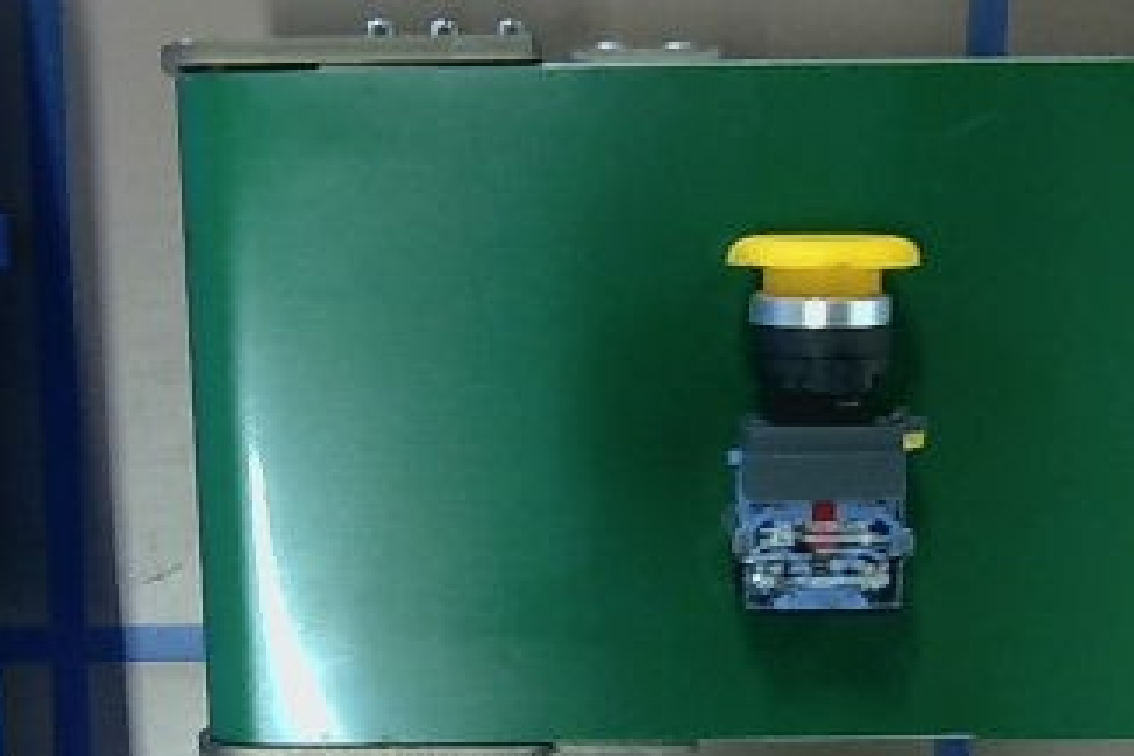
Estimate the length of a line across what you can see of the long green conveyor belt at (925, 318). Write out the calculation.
Actual size ~ 14.7 cm
Opposite edges: (923, 63), (930, 731)
Size in the image = sqrt((930 - 923)**2 + (731 - 63)**2) = 668 px
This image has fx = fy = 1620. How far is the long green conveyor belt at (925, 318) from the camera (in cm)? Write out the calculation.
Distance = focal length * actual size / size in the image = 1620 * 14.7 / 668 = 35.6 cm
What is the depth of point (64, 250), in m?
0.42
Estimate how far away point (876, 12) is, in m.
0.41
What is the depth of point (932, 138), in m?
0.35
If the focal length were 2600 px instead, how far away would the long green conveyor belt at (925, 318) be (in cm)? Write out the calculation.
Distance = focal length * actual size / size in the image = 2600 * 14.7 / 668 = 57.2 cm
